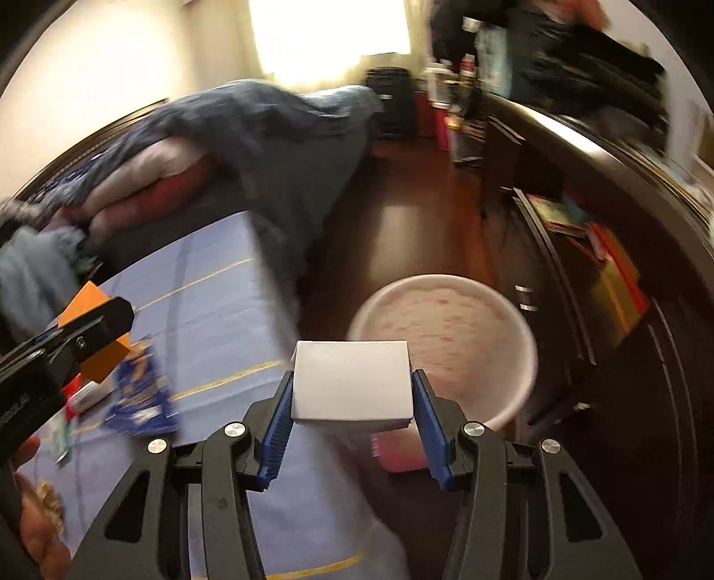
How far from the camera would you say the spot at pixel (537,137) is?
A) 65.9cm B) 96.7cm C) 44.9cm D) 30.6cm
=> C
Which is more close to camera, the spot at pixel (518,197) or the spot at pixel (467,86)?
A) the spot at pixel (518,197) B) the spot at pixel (467,86)
=> A
farther from camera: the spot at pixel (283,401) than the spot at pixel (453,247)?
A) Yes B) No
=> B
How far is the spot at pixel (337,396) from me, looking through this camera?
A) 36.5cm B) 10.1cm C) 19.2cm D) 5.3cm
=> B
what is distance of the spot at pixel (334,283) to the camera
A) 241.5cm B) 373.2cm C) 101.1cm D) 156.3cm
=> C
